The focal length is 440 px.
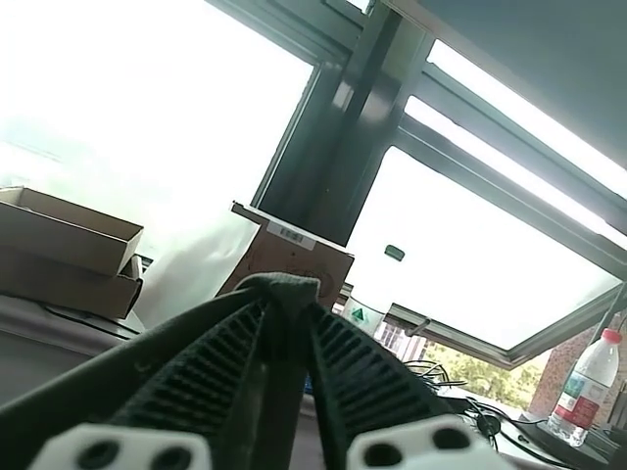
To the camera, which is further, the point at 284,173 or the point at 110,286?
the point at 284,173

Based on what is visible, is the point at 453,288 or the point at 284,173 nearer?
the point at 284,173

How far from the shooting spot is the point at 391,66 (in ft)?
2.804

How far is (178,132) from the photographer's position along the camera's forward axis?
2.827 ft

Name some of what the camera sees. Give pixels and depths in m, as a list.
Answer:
- plastic bottle (583, 393): 0.972 m

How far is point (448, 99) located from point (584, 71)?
0.349m

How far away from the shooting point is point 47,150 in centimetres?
77.1

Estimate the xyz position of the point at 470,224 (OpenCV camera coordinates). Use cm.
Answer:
(35.2, -2.6, 109.1)

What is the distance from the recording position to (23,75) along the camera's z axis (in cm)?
77.1

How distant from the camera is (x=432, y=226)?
3.550ft

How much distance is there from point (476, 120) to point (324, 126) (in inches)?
12.74

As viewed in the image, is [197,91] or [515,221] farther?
[515,221]

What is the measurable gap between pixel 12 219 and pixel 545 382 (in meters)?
1.814

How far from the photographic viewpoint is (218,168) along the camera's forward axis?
35.33 inches

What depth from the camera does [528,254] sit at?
1170 mm

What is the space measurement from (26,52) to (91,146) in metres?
0.188

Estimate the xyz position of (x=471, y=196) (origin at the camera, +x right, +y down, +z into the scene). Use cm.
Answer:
(33.8, -9.2, 104.2)

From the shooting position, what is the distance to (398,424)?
0.083m
